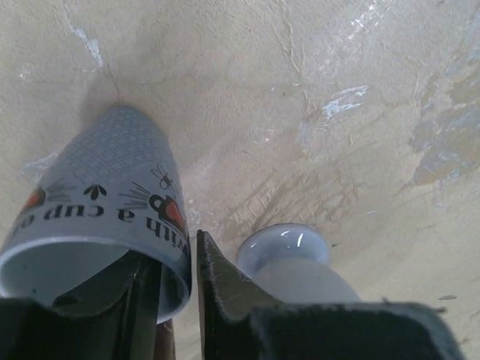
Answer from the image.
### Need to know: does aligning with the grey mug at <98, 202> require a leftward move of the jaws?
yep

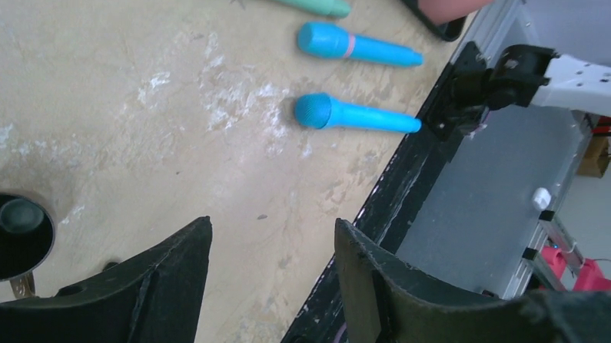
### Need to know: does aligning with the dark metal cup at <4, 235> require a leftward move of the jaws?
yep

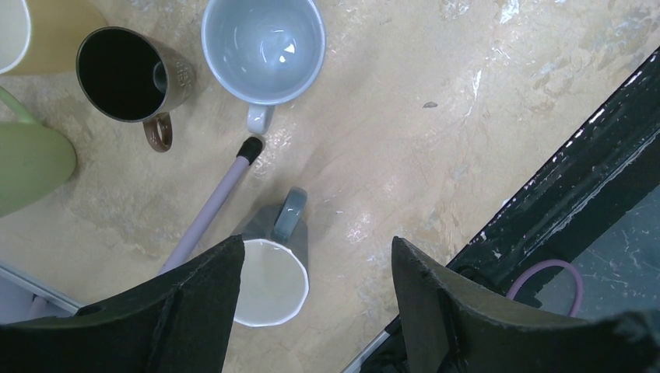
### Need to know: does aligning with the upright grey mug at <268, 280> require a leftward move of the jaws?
yep

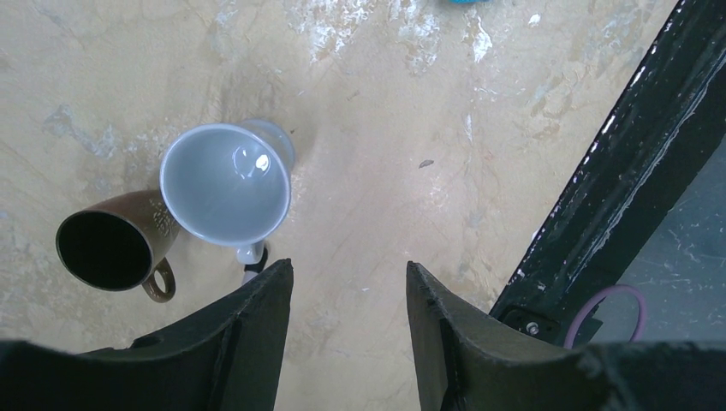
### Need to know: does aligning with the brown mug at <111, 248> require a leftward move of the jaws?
yep

